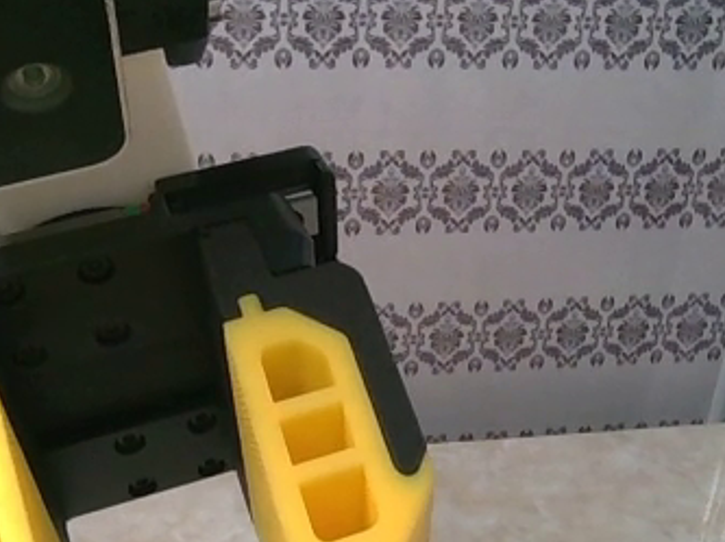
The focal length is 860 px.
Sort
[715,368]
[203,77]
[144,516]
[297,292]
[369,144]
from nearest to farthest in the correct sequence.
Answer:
[297,292], [144,516], [203,77], [369,144], [715,368]

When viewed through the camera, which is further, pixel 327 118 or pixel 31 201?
pixel 327 118

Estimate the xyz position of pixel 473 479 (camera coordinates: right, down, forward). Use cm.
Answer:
(8.8, 16.7, 68.0)

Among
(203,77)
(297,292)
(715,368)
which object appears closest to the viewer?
(297,292)

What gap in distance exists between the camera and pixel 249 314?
145 millimetres

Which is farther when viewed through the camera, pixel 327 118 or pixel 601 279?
pixel 601 279

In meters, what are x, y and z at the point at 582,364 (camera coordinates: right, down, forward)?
(0.204, 0.089, 0.817)

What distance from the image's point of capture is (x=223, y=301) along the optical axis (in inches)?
5.76

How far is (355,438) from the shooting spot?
0.133 m

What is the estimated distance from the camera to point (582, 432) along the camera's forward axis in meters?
0.841

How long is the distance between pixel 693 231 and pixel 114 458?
71.3cm

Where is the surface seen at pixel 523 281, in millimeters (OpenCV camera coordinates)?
(140, 11, 773)

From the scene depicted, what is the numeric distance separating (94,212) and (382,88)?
0.537 meters

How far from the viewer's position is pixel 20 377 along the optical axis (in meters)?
0.157

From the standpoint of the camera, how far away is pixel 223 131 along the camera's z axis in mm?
668

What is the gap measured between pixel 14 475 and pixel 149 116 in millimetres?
69

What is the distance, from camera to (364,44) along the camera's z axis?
2.199 ft

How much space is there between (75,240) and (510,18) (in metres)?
0.590

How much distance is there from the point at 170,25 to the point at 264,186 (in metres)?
0.049

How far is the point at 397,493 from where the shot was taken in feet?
0.423

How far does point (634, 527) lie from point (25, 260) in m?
0.582

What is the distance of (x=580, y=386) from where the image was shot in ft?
2.702

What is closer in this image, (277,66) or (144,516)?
(144,516)
